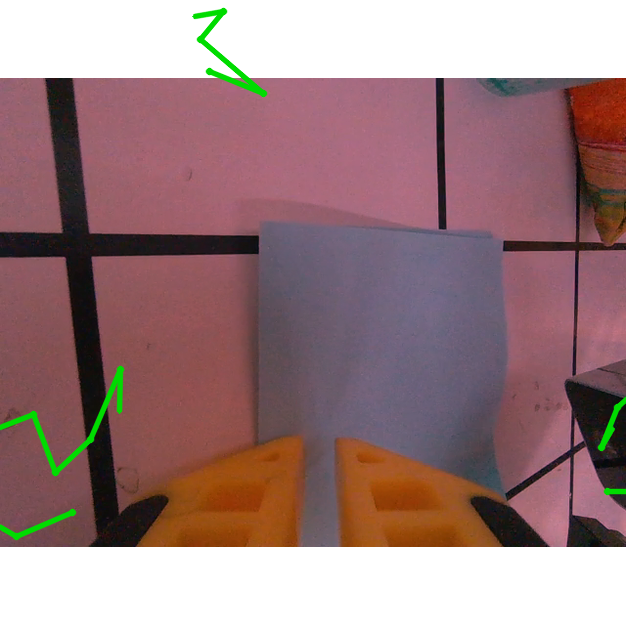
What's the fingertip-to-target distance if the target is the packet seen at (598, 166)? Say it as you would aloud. seven inches
